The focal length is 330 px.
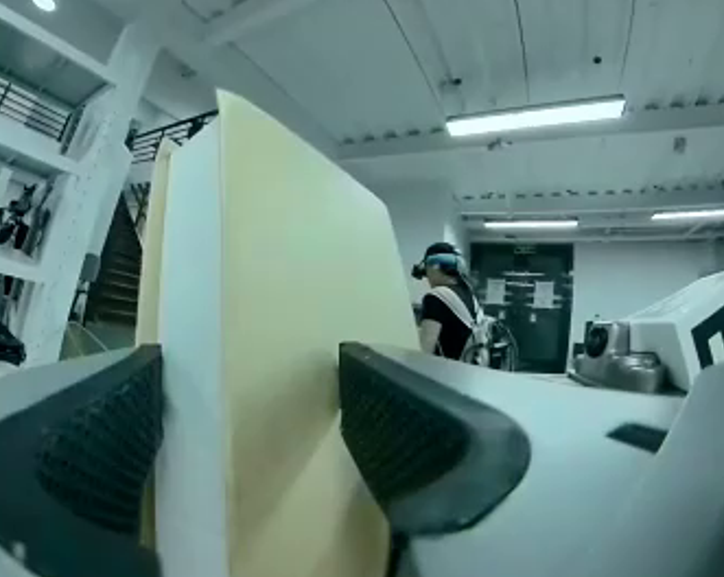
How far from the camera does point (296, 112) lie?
2.583 m

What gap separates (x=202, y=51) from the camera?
159.2 centimetres

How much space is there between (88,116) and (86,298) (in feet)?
7.639

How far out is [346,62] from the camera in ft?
6.512

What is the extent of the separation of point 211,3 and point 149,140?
15.107ft

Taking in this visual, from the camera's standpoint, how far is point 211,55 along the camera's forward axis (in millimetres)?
1665

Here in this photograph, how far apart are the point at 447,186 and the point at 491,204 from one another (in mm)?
868

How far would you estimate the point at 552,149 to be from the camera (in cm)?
300.8

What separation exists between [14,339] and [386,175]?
3.980 m

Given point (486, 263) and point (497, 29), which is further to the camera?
point (486, 263)

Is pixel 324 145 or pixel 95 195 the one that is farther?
pixel 324 145

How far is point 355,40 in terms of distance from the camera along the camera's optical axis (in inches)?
69.39

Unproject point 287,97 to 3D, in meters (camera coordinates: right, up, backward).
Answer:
(-0.565, 1.609, -2.429)

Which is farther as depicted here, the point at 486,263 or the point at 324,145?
the point at 486,263

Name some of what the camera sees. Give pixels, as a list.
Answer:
- person (449,298)
- book (285,289)

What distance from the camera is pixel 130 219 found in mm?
4411

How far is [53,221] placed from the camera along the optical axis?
3.154 feet

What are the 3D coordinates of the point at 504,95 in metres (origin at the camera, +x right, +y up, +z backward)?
(1.160, 1.349, -2.246)
